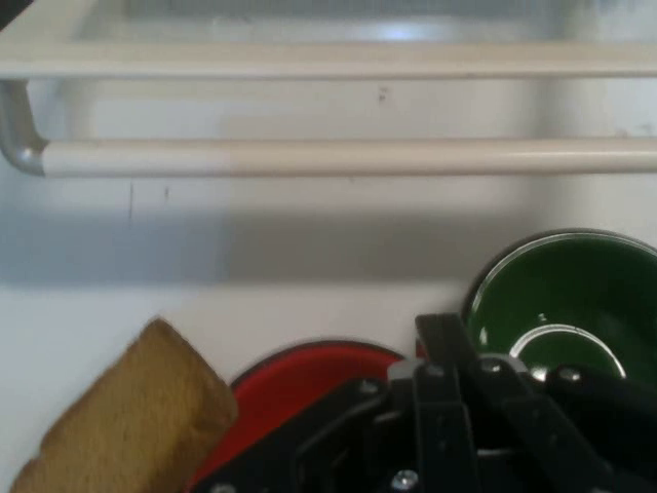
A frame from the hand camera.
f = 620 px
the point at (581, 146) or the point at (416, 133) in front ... The point at (581, 146)
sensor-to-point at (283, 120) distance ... 18 in
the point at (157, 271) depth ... 16 in
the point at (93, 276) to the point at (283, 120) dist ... 7 in
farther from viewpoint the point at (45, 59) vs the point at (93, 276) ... The point at (93, 276)
